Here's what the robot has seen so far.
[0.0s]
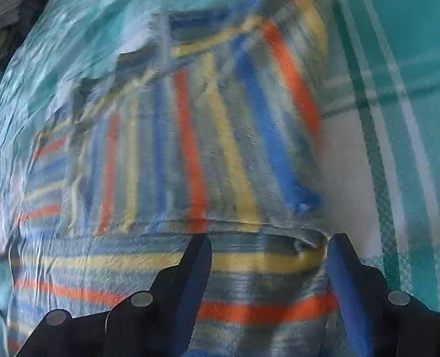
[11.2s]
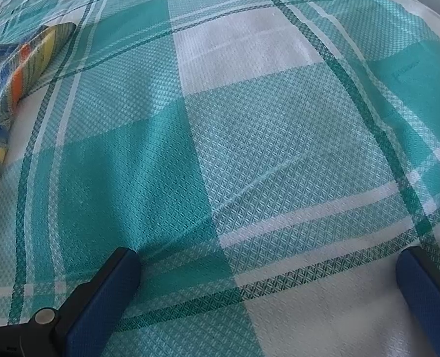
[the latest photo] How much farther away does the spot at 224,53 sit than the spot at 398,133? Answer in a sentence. The range offset of the spot at 224,53 beyond the spot at 398,133 is 5.1 cm.
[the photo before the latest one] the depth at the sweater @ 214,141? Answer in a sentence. From the lens, the sweater @ 214,141 is about 16.5 cm away.
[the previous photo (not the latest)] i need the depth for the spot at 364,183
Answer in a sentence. Seen from the camera, the spot at 364,183 lies at a depth of 12.1 cm.
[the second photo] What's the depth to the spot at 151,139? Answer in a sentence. From where the picture was taken, the spot at 151,139 is about 13.5 cm away.
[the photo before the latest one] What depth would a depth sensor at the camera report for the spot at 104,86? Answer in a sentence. The distance between the lens and the spot at 104,86 is 28.0 cm.
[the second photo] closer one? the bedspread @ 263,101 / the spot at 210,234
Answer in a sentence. Between the bedspread @ 263,101 and the spot at 210,234, the one closer to the camera is the spot at 210,234.
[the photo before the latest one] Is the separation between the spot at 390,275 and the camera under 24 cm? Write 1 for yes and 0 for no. 1
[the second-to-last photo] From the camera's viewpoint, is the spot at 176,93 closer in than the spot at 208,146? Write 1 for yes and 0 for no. 0
